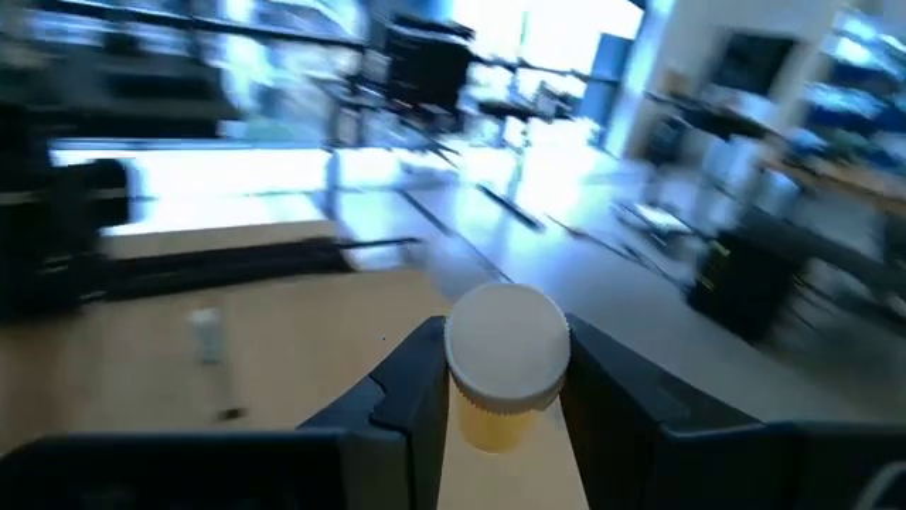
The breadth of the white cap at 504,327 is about 24 mm.
